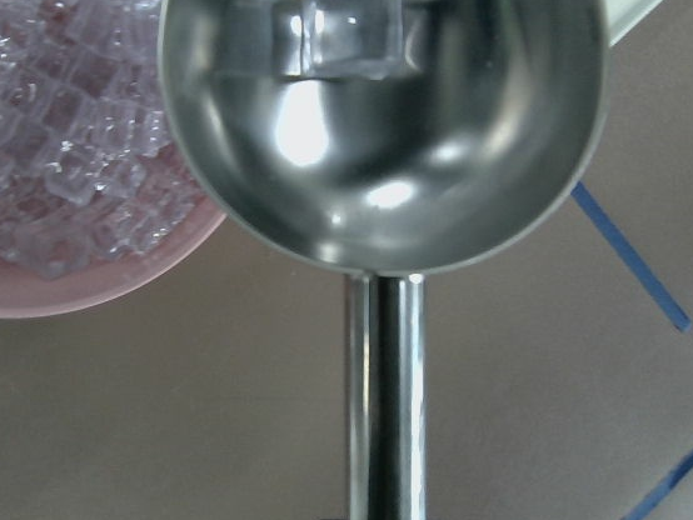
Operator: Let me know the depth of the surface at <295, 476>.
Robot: Close to 34.3 centimetres.
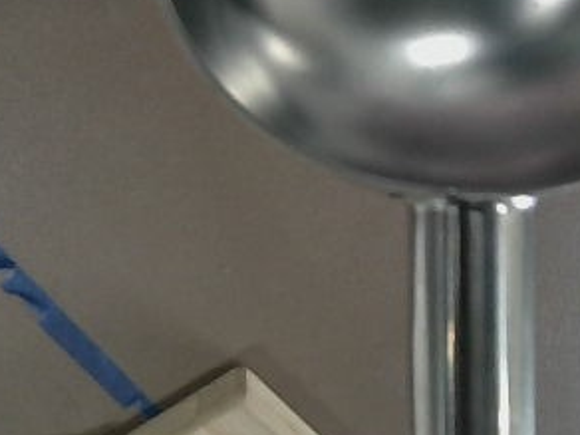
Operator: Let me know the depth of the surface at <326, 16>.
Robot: Close to 12.6 centimetres.
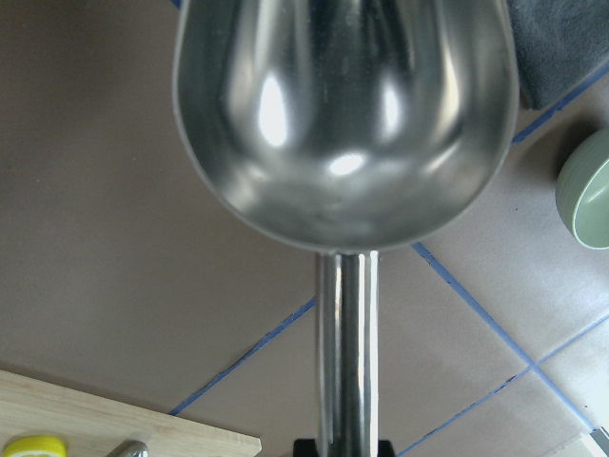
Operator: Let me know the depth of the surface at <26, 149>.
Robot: Close to 29.9 centimetres.
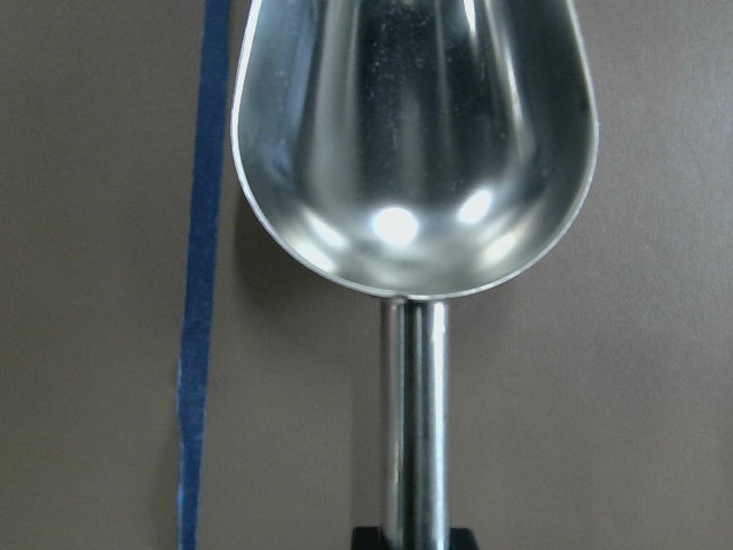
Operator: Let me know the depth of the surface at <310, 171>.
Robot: Close to 14.0 centimetres.
